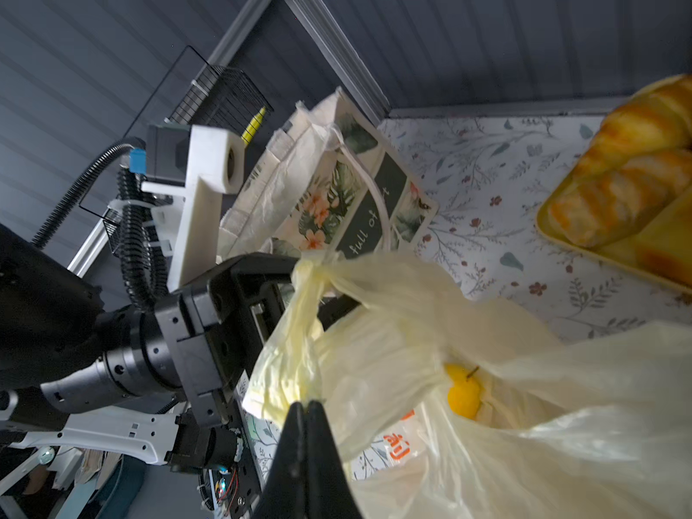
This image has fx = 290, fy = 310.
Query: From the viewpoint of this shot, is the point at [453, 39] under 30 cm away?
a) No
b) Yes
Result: a
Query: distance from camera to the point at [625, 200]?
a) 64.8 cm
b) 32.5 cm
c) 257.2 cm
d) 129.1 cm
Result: b
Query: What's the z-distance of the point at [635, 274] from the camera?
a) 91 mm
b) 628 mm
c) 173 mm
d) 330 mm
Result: d
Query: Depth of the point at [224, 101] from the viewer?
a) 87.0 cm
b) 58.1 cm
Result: b
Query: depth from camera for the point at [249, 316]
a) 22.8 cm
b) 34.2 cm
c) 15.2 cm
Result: c
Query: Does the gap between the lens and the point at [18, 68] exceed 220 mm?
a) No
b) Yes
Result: b
